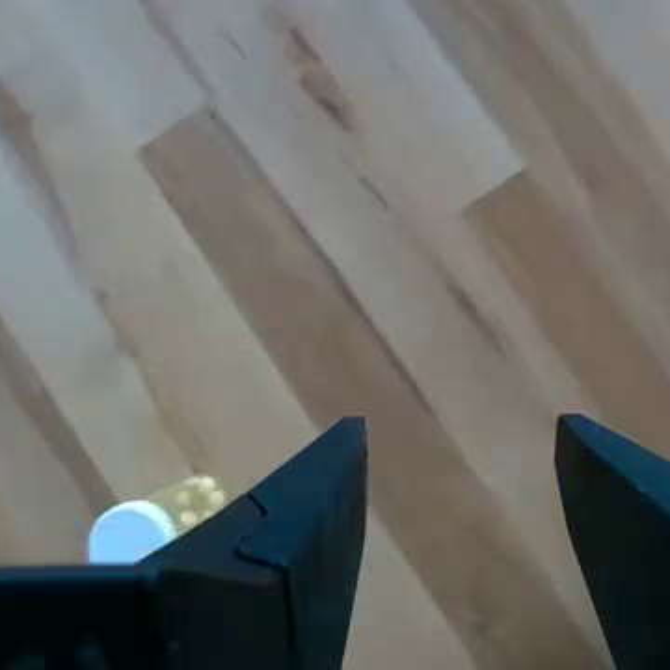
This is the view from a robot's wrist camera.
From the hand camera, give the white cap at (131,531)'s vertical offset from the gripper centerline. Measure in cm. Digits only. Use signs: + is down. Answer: 7.1
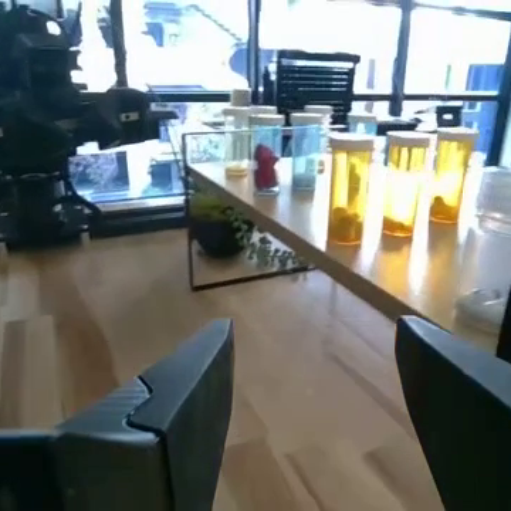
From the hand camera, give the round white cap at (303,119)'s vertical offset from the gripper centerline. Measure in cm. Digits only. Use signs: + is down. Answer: -2.8
